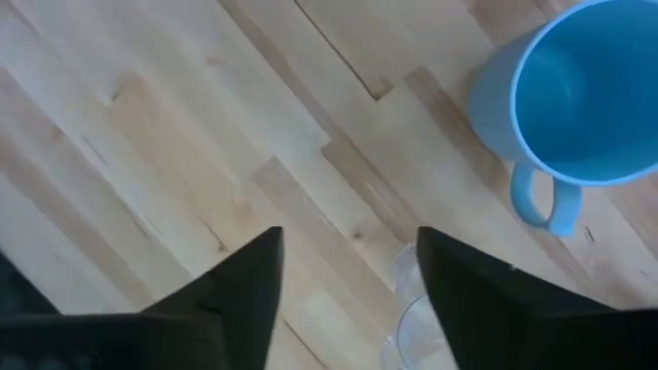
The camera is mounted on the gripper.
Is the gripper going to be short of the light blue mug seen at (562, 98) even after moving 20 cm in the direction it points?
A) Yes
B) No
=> B) No
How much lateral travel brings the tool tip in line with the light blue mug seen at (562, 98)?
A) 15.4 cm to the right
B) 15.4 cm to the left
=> A) 15.4 cm to the right
